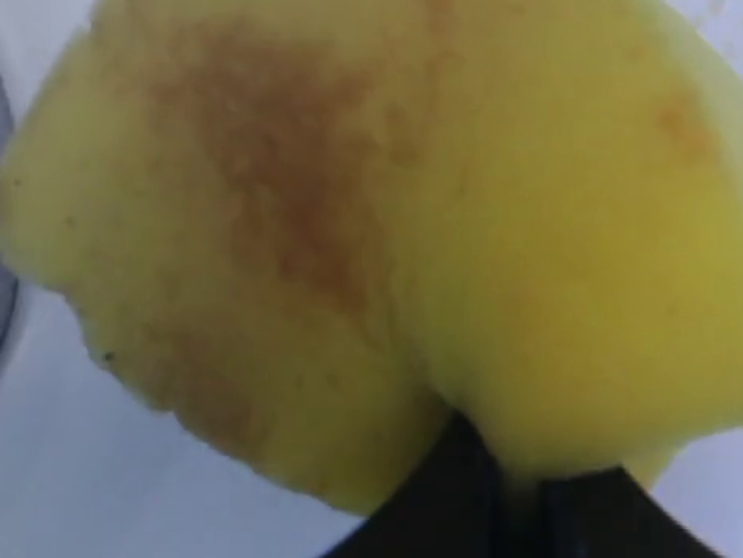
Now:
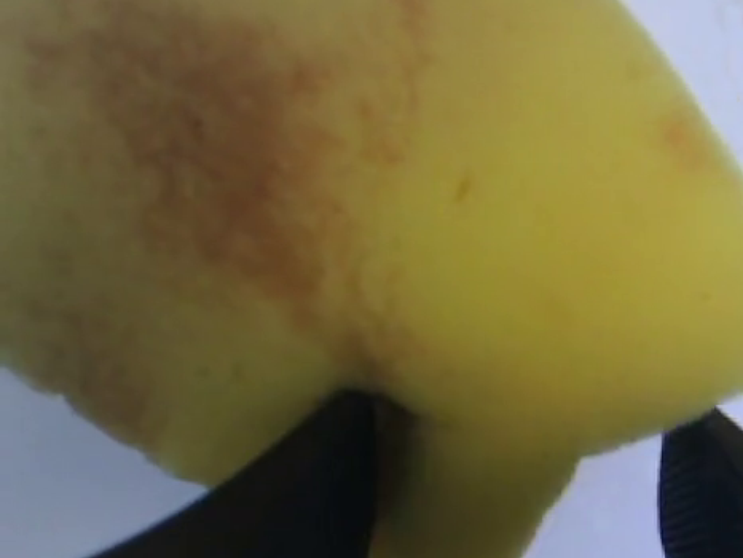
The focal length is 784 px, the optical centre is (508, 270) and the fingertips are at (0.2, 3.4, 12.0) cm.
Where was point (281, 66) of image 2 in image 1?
[333, 80]
